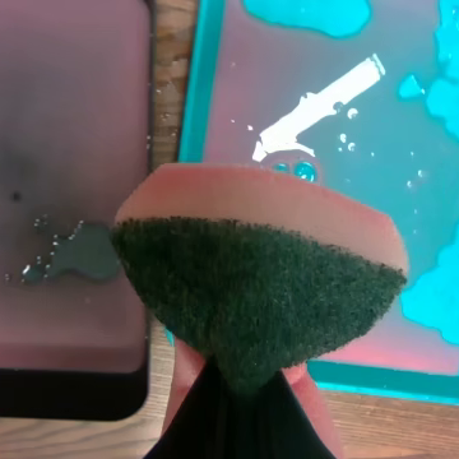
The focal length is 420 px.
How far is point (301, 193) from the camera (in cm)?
7.9
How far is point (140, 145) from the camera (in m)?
0.262
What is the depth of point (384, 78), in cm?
25.8
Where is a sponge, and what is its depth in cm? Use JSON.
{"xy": [265, 260], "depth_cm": 7.2}
